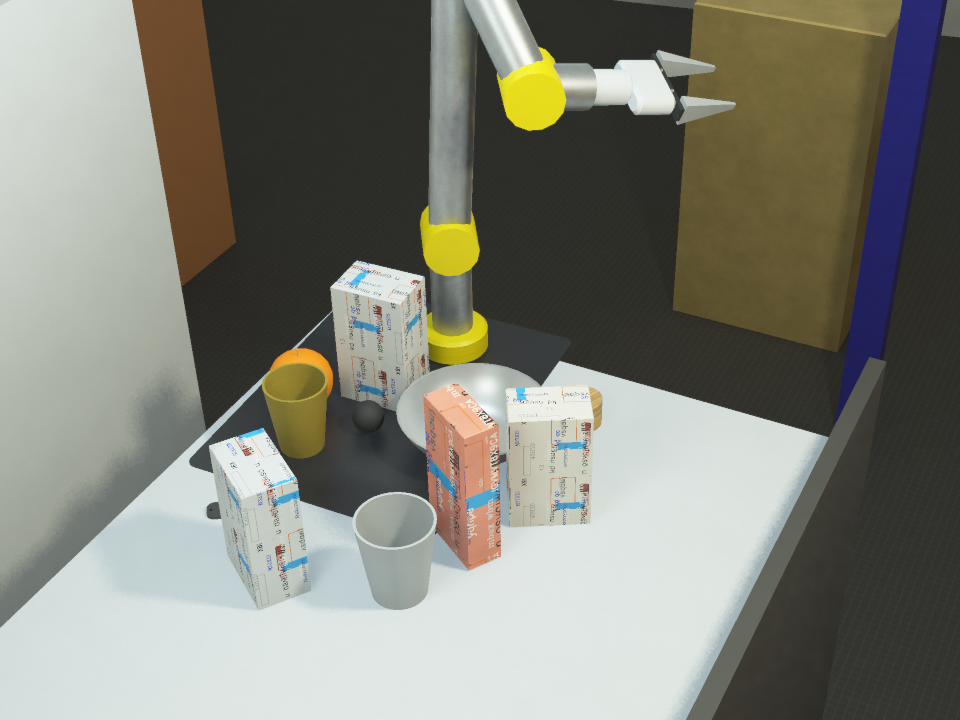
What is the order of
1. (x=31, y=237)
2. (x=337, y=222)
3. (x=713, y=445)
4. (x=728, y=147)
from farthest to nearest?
(x=337, y=222)
(x=728, y=147)
(x=31, y=237)
(x=713, y=445)

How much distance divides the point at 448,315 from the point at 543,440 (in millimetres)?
346

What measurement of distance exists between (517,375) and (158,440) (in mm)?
712

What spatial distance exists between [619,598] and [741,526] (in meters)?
0.182

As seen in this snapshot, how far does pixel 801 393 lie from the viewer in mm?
3070

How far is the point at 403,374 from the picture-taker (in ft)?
5.780

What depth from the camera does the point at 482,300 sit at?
3.382 meters

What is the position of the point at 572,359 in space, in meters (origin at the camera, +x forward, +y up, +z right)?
(3.186, 0.001, 0.204)

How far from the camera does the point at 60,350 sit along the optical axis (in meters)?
1.964

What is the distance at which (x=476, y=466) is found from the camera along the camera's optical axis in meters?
1.496

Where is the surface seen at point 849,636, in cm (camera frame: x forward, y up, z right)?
(251.4, -48.1, 64.3)

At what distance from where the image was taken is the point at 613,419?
5.853 ft

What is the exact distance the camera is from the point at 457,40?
1.631m

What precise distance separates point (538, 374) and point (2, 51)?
0.765m

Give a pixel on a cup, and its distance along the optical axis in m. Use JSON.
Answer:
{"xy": [397, 566], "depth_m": 1.481}

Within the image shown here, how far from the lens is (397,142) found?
4026mm

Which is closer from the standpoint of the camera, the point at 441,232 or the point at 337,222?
the point at 441,232

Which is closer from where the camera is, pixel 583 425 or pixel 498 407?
pixel 583 425
